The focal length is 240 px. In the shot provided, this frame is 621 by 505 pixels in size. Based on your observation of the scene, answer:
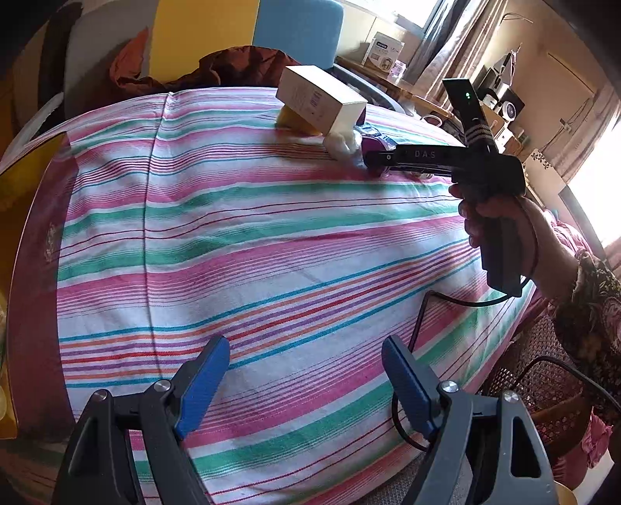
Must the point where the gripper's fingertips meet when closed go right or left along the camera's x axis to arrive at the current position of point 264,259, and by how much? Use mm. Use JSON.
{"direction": "left", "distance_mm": 27}

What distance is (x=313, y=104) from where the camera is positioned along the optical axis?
0.730ft

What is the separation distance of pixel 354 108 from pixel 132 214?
0.244 m

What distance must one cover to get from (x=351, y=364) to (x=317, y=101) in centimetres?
25.9

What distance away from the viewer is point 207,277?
0.469ft

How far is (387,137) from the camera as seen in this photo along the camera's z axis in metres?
0.298

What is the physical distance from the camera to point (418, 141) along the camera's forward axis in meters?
0.416

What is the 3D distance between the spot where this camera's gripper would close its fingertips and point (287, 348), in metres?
0.014

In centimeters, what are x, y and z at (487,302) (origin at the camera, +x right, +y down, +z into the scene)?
(20.5, 3.5, 20.9)

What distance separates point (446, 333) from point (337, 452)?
5.16 inches

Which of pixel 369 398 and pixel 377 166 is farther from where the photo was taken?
pixel 377 166

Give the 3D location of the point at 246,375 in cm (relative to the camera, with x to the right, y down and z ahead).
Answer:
(-3.2, 5.7, 12.0)

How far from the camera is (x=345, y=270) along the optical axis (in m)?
0.173

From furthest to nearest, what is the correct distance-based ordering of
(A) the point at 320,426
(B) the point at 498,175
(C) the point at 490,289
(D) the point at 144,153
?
(C) the point at 490,289
(D) the point at 144,153
(B) the point at 498,175
(A) the point at 320,426

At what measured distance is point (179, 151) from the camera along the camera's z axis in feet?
0.665

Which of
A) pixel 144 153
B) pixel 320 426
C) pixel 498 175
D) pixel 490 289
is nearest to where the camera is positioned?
pixel 320 426

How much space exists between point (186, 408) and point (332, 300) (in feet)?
0.370

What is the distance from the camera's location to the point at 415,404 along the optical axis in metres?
0.072

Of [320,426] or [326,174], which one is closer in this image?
[320,426]

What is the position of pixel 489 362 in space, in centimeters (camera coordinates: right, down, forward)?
(19.2, 9.5, 18.0)

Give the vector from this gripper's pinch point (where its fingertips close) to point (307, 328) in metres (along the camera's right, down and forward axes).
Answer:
(0.002, 0.000, 0.012)

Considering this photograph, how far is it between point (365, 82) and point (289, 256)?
3.051 feet

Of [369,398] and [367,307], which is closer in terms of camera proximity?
[369,398]

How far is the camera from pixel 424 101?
81.5 cm

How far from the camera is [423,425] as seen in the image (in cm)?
6.2

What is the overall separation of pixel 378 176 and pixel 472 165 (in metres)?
0.135

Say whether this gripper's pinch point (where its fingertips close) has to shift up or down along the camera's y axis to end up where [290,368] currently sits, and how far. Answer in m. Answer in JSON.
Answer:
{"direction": "down", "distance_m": 0.020}
